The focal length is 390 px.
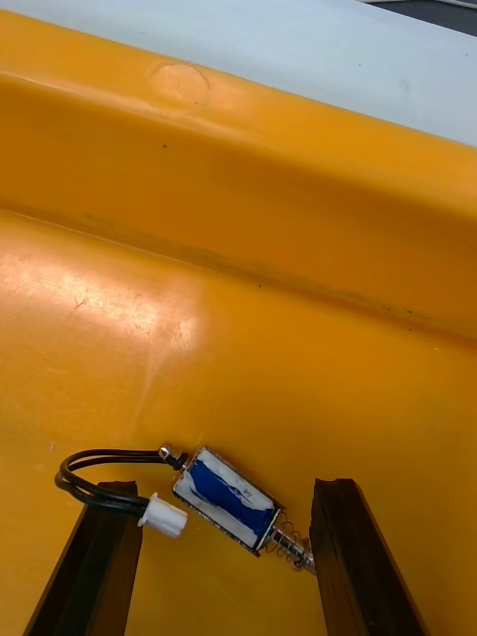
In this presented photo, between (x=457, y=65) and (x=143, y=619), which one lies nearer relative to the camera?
(x=143, y=619)

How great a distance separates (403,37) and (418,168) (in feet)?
0.439

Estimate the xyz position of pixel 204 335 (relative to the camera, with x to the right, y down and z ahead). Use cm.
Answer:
(-0.8, 0.9, 13.3)

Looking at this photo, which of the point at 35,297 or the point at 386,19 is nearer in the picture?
the point at 35,297

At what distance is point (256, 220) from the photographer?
0.097m

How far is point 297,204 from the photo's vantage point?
0.086 m

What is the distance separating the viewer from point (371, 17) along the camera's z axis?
166mm

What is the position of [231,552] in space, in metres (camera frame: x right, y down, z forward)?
(0.001, 0.075, 0.119)

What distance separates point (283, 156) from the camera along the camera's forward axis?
0.243 ft

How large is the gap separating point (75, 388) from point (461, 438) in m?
0.129

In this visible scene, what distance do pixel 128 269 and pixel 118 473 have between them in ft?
0.219

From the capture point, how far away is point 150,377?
0.422 feet

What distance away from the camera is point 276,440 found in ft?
0.415

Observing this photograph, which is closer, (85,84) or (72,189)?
(85,84)

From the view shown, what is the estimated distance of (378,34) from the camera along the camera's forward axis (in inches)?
6.47

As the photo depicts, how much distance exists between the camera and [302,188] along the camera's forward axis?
8.1 centimetres

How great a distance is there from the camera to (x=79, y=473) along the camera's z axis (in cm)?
12.1

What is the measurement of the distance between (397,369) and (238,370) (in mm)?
55

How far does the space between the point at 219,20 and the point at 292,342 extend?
0.137 m

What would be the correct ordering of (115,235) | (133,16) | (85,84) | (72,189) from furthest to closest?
(133,16), (115,235), (72,189), (85,84)

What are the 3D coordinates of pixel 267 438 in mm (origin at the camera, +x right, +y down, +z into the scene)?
(13, 42, 127)

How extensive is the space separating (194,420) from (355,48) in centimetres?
16.3

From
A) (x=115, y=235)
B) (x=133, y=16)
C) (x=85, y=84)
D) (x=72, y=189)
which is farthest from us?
(x=133, y=16)
